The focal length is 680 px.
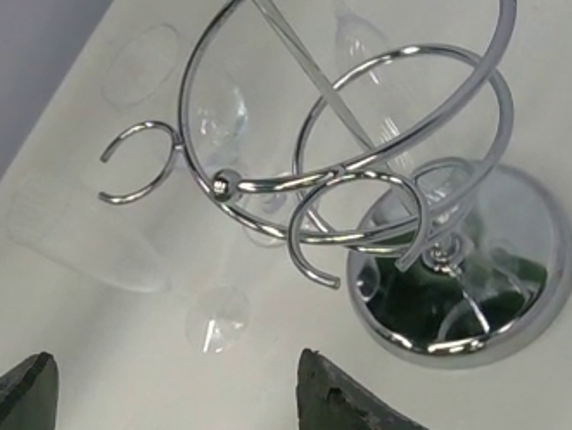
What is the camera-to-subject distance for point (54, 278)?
2.175 ft

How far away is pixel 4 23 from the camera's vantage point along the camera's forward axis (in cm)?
81.0

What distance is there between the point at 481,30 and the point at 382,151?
1.212ft

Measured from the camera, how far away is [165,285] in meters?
0.59

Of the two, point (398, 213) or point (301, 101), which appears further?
point (301, 101)

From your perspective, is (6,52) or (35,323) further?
(6,52)

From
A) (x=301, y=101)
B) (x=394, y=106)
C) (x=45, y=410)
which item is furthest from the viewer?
(x=301, y=101)

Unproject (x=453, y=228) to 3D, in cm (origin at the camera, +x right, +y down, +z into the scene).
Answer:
(10.8, 1.0, 46.0)

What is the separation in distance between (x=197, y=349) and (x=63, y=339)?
0.16 meters

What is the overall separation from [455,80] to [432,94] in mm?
19

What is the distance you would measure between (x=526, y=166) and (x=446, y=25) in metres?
0.16

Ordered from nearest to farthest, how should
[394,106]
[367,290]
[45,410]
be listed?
[45,410] → [367,290] → [394,106]

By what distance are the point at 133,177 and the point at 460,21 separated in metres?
0.33

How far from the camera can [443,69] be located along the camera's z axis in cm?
56.8

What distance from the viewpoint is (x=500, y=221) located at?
46.4 cm

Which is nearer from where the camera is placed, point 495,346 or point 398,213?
point 495,346

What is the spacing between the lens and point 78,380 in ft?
1.91

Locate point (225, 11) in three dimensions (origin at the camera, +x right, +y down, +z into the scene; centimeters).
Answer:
(-3.0, -9.8, 33.7)

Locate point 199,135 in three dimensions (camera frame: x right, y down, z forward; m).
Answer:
(-0.083, -0.075, 0.647)

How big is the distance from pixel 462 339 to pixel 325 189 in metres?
0.23

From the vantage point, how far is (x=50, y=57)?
2.856 feet

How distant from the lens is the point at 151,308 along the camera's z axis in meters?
0.58

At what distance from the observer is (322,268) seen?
52.9cm
